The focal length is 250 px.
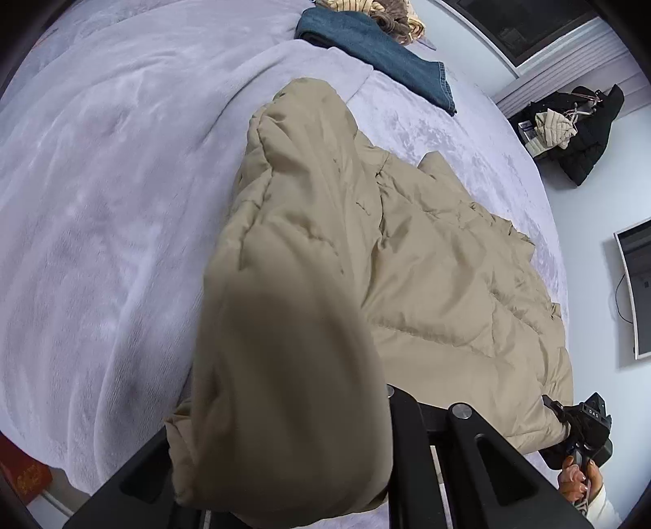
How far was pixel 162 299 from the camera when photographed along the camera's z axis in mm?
149

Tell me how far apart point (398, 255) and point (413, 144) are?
27.5 cm

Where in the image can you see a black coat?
(586, 134)

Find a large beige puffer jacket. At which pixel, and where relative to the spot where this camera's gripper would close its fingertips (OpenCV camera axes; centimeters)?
(427, 260), offset (9.3, -5.0, 8.9)

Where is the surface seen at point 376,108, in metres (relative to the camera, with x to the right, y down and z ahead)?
(0.087, -0.290, 0.359)

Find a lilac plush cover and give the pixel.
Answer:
[101, 183]

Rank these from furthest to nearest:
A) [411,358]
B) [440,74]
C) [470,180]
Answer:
[440,74], [470,180], [411,358]

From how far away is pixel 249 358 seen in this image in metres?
0.064

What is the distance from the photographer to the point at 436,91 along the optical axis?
1.553 ft

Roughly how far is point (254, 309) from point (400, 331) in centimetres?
14.5

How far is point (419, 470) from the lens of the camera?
0.140ft

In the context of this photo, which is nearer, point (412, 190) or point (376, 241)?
point (376, 241)

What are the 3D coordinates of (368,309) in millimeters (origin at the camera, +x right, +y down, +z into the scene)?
(30, 23, 179)

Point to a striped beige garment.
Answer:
(351, 5)

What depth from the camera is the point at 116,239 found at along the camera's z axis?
0.472ft

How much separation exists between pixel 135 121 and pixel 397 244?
0.289 meters

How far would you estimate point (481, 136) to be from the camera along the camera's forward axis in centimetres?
58.8

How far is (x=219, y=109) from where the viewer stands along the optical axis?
20.5 cm

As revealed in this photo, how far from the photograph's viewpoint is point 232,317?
70mm

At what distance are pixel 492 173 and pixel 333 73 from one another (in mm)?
432

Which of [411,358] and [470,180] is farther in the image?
[470,180]
